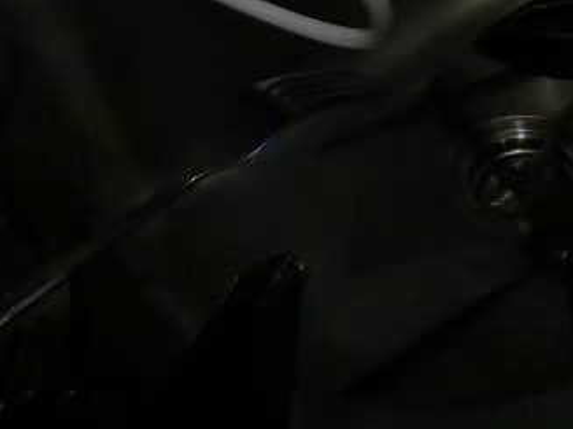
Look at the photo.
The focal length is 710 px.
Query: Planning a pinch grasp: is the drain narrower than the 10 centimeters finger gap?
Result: yes
